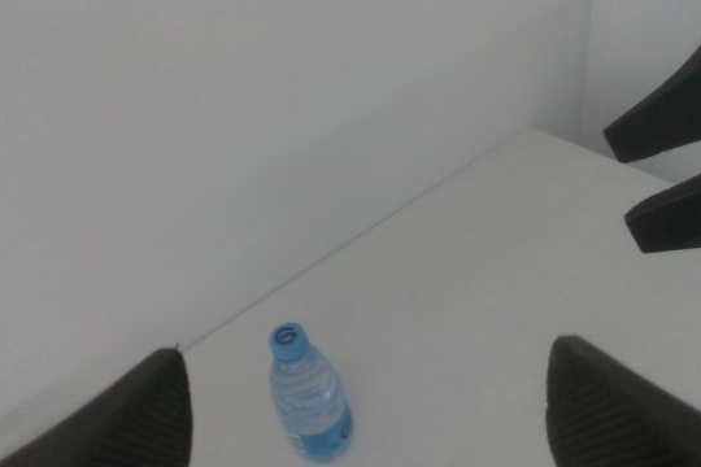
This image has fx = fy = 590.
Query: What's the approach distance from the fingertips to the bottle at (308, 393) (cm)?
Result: 34.0 centimeters from the fingertips.
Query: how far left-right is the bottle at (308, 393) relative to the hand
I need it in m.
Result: Something like 0.042 meters to the left.
